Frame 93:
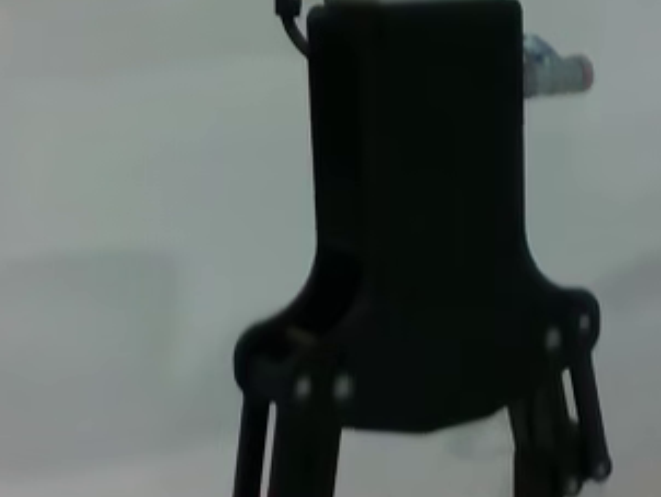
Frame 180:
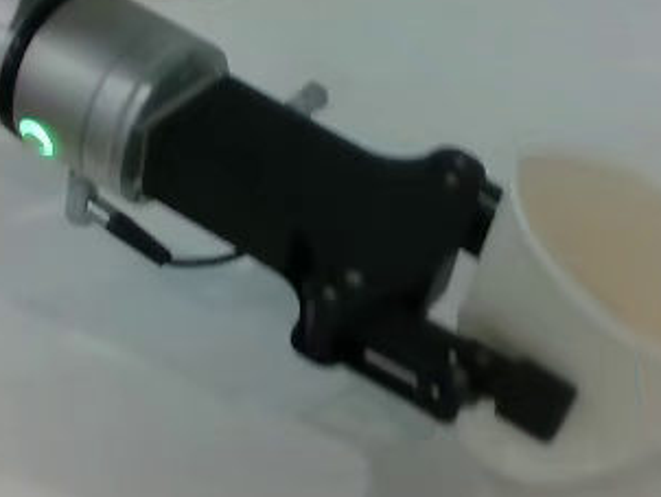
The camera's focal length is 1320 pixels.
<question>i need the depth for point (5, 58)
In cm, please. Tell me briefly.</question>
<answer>Looks like 37.8 centimeters.</answer>
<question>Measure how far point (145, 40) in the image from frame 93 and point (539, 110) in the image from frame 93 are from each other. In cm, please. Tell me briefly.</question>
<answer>20.8 centimeters</answer>
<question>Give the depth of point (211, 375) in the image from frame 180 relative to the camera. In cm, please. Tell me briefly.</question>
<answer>Around 48.6 centimeters.</answer>
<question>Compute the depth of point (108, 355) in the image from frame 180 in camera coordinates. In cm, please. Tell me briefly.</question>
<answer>Close to 49.7 centimeters.</answer>
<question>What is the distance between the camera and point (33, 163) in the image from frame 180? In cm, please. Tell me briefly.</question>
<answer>Point (33, 163) in the image from frame 180 sits about 60.1 centimeters away.</answer>
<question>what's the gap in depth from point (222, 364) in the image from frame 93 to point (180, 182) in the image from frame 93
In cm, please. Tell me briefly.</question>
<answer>Just about 9.5 centimeters.</answer>
